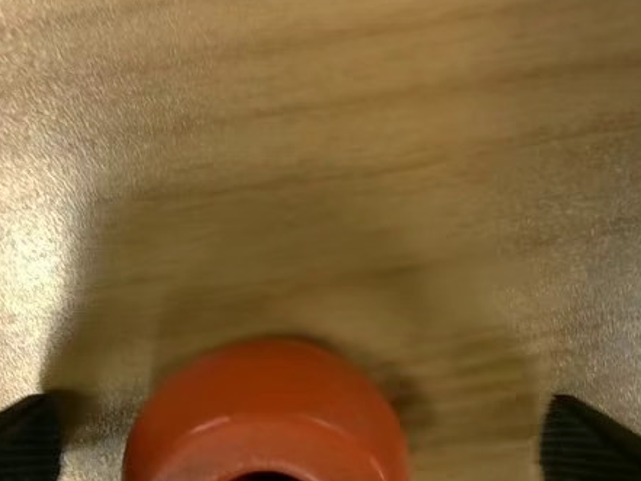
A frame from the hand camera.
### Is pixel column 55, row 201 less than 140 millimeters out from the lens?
yes

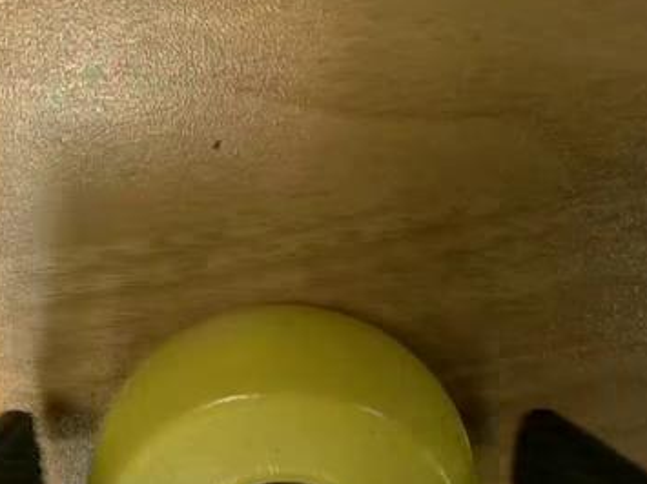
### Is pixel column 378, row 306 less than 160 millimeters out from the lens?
yes

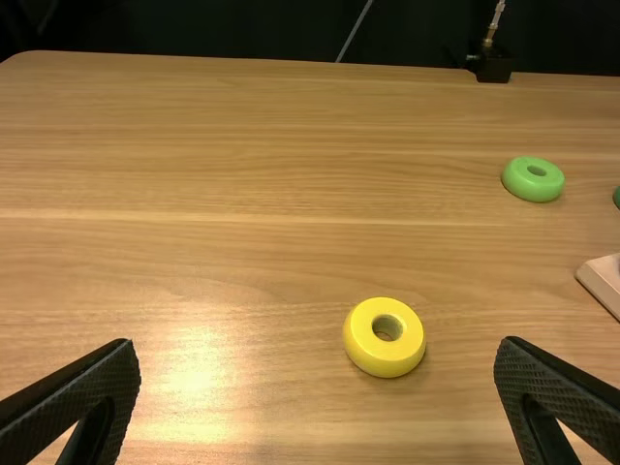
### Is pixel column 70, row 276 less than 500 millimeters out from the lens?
yes

